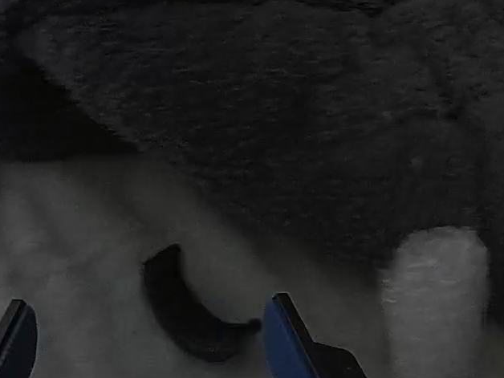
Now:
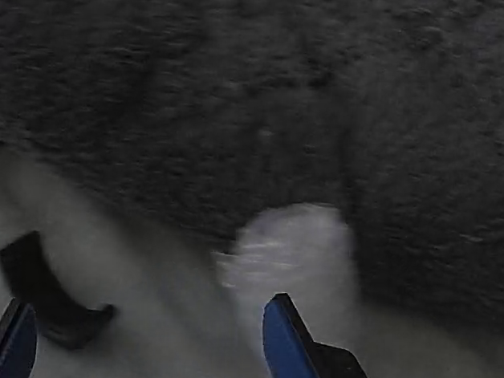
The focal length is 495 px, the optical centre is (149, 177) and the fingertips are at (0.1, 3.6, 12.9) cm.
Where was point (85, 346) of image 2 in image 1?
[228, 359]
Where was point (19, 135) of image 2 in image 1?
[175, 148]
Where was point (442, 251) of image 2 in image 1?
out of view
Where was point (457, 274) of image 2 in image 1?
out of view
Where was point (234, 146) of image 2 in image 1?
[385, 171]
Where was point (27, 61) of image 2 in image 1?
[189, 75]
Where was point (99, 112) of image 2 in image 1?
[259, 131]
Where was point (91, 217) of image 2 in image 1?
[219, 231]
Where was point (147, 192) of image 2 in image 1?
[300, 210]
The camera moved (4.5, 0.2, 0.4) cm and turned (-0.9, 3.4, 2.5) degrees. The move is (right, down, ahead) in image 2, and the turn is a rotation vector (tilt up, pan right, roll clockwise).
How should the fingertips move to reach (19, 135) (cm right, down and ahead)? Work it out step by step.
Match in image 1: (175, 148)
Lens distortion: small
Without the rotation = (175, 148) rotated by (0.9, -3.4, -2.5) degrees = (144, 140)
Disparity in x = 144 - 19 = 125 px
Pixels from centre = 144 - 149 = -5 px
Depth = (focal length * move right - pixels from centre * move ahead) / disparity = (495 * 4.5 - (-5) * 0.4) / 125 = (2227.5 - (-2)) / 125 = 2229.5 / 125 = 17.8 cm
Right of the camera: about -4.8 cm
Down from the camera: about -1.6 cm
From the fingertips = (right, down, depth) - fingertips = (-4.8, -1.6, 17.8) - (0.1, 3.6, 12.9) = (-4.9, -5.2, 4.9) cm
Between the fingers? no
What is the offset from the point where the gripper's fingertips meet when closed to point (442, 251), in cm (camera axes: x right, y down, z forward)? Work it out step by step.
Match in image 1: out of view, so can't triangulate
Depth by eye: about 13.6 cm
Right of the camera: about 9.3 cm
Down from the camera: about 2.4 cm
From the fingertips = (right, down, depth) - fingertips = (9.3, 2.4, 13.6) - (0.1, 3.6, 12.9) = (9.2, -1.2, 0.7) cm
Between the fingers? no
